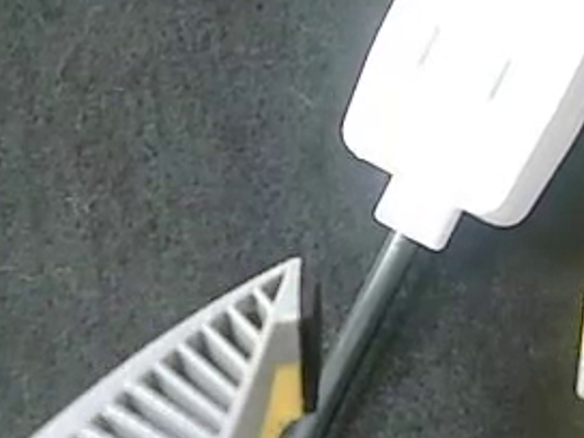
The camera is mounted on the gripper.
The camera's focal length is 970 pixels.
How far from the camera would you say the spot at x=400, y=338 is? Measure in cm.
15
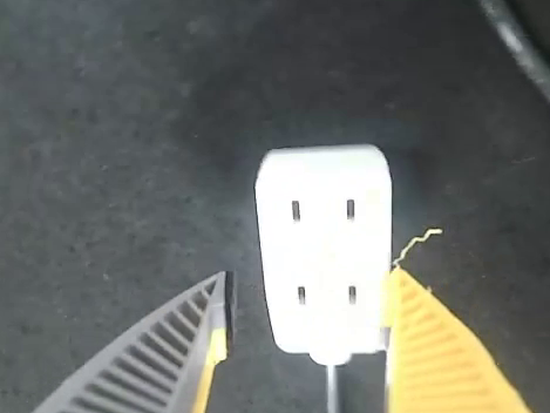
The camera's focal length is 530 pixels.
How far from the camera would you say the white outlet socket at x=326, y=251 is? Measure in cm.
12
